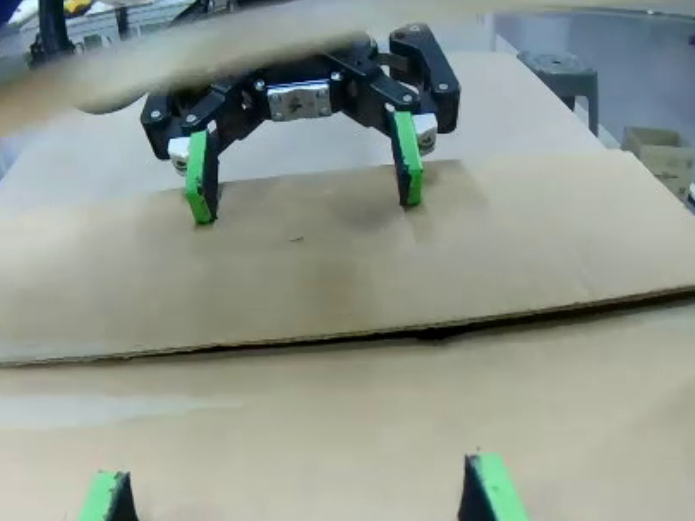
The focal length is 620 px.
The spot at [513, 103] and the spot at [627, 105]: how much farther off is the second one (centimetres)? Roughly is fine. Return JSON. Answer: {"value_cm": 220}
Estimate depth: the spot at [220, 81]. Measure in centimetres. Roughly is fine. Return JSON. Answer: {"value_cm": 29}
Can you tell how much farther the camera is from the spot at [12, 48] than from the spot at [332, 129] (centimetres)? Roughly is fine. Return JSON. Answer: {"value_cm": 130}
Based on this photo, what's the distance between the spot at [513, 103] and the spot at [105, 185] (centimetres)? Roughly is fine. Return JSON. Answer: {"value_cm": 42}
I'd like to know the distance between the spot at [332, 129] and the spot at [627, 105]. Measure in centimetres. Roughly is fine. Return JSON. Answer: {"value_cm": 273}
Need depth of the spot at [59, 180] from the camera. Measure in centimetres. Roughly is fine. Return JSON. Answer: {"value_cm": 55}
